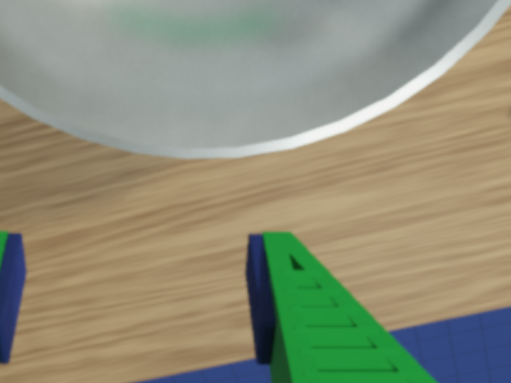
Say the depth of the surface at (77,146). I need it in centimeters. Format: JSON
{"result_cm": 26.2}

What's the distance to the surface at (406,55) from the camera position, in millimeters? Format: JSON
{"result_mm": 199}

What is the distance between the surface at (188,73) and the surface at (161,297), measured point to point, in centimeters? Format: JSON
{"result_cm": 11.8}

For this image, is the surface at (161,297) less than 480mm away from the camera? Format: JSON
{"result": true}

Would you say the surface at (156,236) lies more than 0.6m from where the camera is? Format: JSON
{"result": false}

